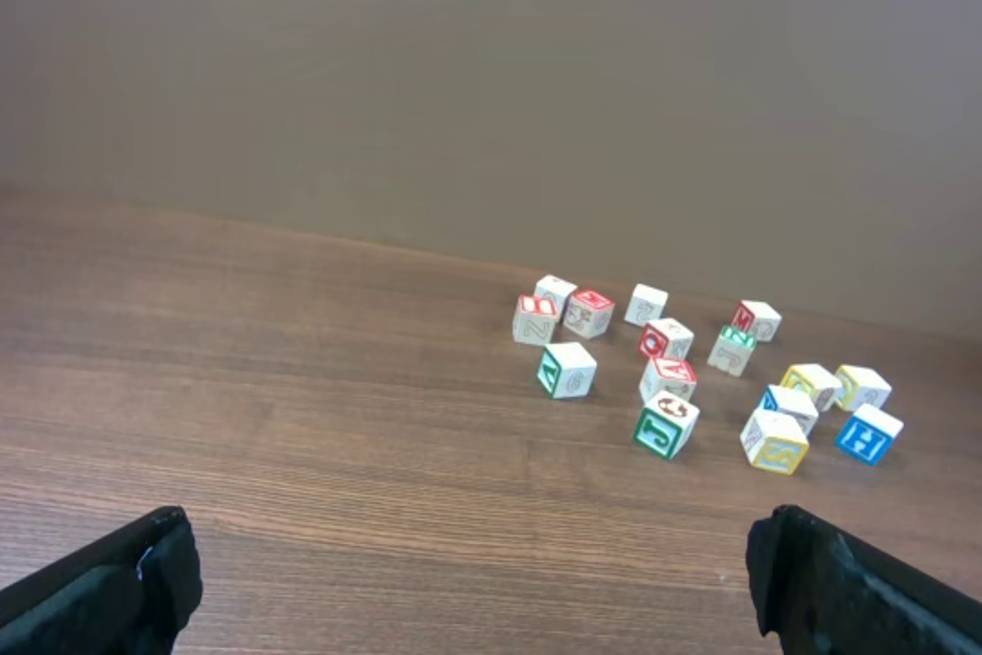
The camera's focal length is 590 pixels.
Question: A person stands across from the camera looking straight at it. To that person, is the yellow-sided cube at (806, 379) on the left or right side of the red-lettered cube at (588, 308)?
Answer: Left

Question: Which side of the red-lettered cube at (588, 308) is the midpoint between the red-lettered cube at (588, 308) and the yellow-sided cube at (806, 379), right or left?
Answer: Right

